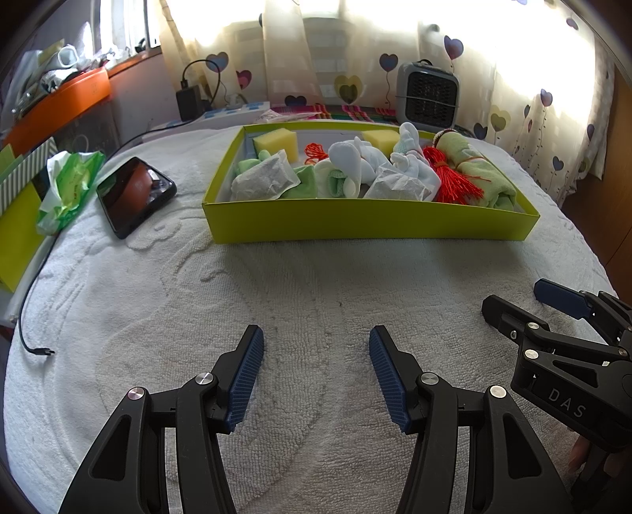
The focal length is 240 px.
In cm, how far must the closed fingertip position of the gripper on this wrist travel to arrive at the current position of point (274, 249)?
6.3

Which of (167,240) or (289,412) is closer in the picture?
(289,412)

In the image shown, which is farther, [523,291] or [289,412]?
[523,291]

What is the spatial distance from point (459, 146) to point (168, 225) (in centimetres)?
28.1

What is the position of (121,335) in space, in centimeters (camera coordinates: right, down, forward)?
(-12.4, 4.2, 11.5)

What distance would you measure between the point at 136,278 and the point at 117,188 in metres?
0.151

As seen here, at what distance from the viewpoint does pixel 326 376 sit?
0.361 feet

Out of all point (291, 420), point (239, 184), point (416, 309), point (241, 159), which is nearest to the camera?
point (291, 420)

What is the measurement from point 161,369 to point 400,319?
13.7cm

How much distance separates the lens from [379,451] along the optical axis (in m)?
0.085

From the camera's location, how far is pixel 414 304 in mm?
136

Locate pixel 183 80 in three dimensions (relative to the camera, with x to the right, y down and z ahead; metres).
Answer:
(-0.244, -0.348, 0.299)

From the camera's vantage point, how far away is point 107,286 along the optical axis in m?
0.137

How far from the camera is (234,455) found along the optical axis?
0.082 metres

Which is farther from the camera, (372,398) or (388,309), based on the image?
(388,309)

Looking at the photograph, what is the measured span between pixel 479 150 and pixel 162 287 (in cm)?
46.6

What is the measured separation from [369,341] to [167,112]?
1.917 ft

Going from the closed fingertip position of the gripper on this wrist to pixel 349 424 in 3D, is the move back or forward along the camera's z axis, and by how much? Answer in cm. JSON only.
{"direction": "back", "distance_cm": 3.6}

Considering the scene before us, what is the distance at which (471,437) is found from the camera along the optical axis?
55mm

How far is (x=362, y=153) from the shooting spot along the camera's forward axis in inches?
6.96

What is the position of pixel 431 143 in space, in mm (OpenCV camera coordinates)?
(139, -150, 240)

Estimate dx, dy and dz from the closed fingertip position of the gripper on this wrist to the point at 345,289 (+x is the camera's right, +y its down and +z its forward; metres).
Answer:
(0.018, -0.023, 0.012)

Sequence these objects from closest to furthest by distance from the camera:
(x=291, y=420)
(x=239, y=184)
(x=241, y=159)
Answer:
1. (x=291, y=420)
2. (x=239, y=184)
3. (x=241, y=159)

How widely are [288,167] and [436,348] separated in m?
0.148

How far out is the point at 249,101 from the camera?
0.421m

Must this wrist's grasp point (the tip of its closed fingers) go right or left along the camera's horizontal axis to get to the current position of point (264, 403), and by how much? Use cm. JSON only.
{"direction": "left", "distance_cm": 2.4}

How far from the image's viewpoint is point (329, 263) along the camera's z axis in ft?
0.506
